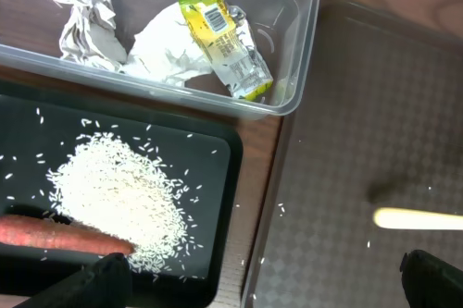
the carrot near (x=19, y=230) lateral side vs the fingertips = left
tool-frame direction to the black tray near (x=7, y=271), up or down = down
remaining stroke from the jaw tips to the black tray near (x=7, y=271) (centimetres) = 15
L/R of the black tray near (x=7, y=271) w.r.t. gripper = left
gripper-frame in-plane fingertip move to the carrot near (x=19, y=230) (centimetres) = left by 23, down by 11
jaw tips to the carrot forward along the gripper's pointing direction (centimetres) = 15
